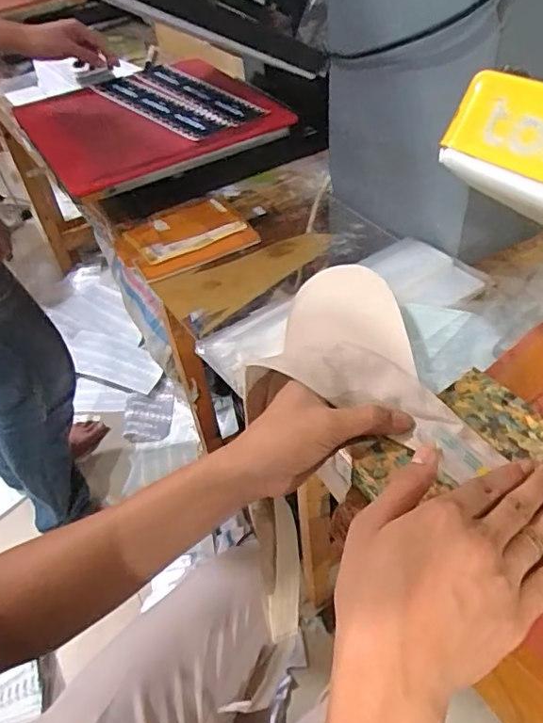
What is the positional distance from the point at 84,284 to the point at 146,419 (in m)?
0.738

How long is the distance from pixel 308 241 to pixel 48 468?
2.679ft

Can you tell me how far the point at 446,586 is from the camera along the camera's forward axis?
10.92 inches

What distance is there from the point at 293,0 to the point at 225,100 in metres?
0.223

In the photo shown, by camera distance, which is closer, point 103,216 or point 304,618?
point 103,216

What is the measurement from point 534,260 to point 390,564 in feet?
2.058

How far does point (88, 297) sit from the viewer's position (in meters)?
2.010

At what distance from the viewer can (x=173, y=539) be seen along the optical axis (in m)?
0.407

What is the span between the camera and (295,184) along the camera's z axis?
3.186 feet

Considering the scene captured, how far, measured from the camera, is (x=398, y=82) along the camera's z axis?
27.94 inches

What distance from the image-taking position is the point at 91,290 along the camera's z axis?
2035 millimetres

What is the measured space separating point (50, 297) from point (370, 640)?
201.3 centimetres

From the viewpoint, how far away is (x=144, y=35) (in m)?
1.582

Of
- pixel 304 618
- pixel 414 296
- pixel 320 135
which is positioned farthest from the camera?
pixel 304 618

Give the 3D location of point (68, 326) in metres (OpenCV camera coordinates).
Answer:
(-0.692, -0.122, 1.898)

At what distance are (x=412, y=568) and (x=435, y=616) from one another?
24 mm

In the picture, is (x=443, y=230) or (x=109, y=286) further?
(x=109, y=286)

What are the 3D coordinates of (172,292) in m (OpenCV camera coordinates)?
(-0.144, -0.102, 0.809)

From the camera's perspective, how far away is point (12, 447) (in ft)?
4.006

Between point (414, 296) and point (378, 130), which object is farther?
point (378, 130)

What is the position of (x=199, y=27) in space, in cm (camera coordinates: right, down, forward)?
(-10.0, -46.4, 75.8)

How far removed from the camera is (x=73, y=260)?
2.263m

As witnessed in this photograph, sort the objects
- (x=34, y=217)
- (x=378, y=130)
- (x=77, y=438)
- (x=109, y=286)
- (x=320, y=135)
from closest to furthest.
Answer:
(x=378, y=130) < (x=320, y=135) < (x=77, y=438) < (x=109, y=286) < (x=34, y=217)
